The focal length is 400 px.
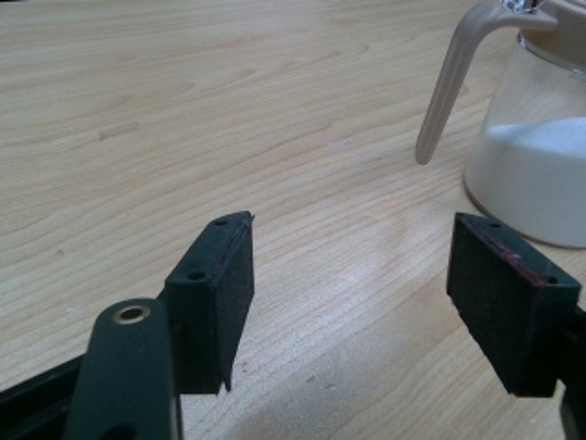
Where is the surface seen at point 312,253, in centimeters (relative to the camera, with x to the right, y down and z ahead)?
(0.8, 1.4, 16.7)

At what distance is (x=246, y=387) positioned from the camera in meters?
0.125

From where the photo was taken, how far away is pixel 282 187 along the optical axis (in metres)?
0.198

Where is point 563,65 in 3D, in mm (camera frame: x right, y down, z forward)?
(98, -56, 137)

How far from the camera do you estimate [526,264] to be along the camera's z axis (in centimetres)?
7.2

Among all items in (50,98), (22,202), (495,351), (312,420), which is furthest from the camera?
(50,98)

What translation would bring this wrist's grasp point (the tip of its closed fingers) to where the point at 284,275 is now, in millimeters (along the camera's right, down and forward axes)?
(-19, 16, 46)

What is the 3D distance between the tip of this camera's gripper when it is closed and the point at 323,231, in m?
0.065

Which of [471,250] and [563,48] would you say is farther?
[563,48]

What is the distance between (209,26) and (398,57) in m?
0.172

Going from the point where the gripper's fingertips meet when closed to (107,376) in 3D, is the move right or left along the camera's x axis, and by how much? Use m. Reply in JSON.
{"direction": "left", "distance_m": 0.041}

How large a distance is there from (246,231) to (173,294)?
29 mm

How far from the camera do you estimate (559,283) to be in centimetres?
6.5

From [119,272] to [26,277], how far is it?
0.033 meters

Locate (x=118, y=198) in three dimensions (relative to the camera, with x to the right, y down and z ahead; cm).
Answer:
(-8.0, -1.0, 18.6)

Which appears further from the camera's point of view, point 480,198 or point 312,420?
point 480,198

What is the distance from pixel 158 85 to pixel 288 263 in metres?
0.178

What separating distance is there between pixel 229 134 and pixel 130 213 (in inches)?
3.06

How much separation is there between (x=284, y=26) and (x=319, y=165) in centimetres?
22.6

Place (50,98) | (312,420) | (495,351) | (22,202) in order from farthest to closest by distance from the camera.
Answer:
1. (50,98)
2. (22,202)
3. (312,420)
4. (495,351)

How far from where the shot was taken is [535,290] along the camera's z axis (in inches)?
2.59

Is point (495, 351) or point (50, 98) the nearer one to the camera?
point (495, 351)

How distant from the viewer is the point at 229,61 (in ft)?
1.011

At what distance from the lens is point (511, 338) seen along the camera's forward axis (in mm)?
72

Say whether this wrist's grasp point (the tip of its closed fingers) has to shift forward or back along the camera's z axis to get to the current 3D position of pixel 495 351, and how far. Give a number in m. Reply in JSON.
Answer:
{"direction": "back", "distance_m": 0.034}

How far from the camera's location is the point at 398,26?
0.398 metres

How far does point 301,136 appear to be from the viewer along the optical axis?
0.233m
